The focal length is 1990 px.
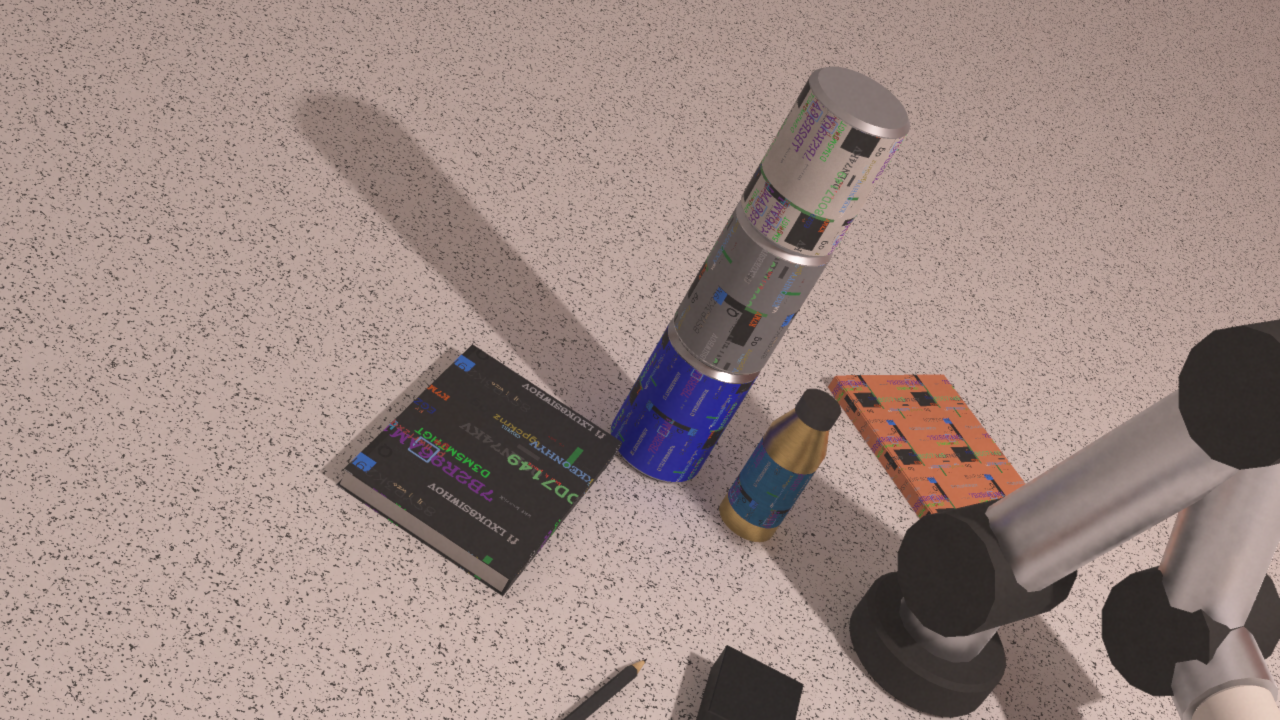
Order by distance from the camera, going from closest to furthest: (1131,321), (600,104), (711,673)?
(711,673) < (600,104) < (1131,321)

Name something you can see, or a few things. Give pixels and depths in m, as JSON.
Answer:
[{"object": "bottle", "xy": [780, 467], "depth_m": 1.405}]

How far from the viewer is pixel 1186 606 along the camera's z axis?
1.304 meters

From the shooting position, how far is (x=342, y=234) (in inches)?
59.61

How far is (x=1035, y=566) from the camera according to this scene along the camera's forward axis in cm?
131.0

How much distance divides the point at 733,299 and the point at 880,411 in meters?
0.313

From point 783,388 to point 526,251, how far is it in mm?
236

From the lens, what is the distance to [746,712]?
1268 mm

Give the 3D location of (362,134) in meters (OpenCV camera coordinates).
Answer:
(-0.228, -0.185, 1.630)

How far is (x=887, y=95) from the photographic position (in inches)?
51.65

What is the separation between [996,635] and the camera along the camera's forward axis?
4.682 feet

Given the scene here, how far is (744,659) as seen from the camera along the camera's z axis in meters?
1.305

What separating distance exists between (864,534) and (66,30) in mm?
736

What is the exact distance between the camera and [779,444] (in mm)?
1401

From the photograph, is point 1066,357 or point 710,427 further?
point 1066,357

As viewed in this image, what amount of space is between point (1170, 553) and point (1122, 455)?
0.326 feet

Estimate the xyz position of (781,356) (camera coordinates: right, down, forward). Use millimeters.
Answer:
(117, -3, 1649)

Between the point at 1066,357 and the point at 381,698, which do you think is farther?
the point at 1066,357
